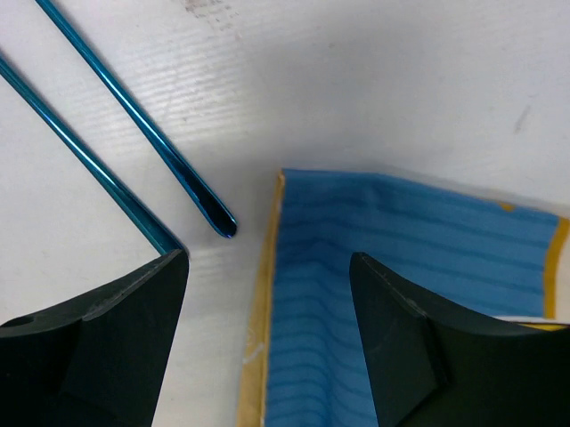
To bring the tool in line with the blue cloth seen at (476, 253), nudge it right.
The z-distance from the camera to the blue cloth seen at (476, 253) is 17.7 cm.
